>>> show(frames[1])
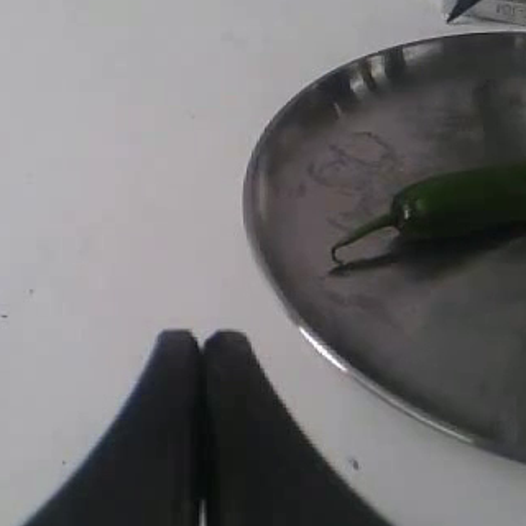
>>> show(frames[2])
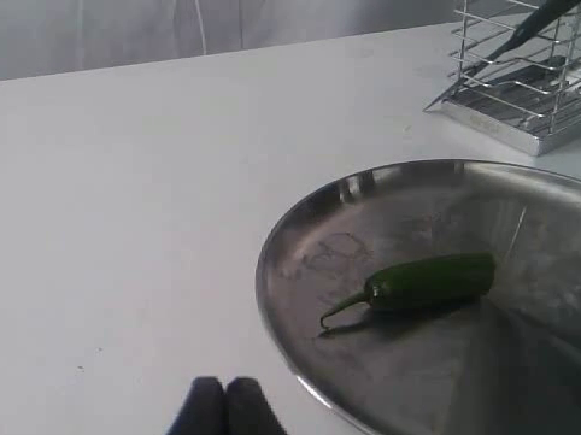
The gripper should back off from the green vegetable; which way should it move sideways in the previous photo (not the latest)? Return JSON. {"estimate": "left"}
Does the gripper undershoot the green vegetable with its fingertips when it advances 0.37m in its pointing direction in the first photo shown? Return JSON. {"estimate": false}
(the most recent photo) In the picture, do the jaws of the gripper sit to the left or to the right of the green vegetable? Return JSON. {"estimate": "left"}
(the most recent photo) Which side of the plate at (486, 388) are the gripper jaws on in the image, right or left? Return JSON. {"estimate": "left"}
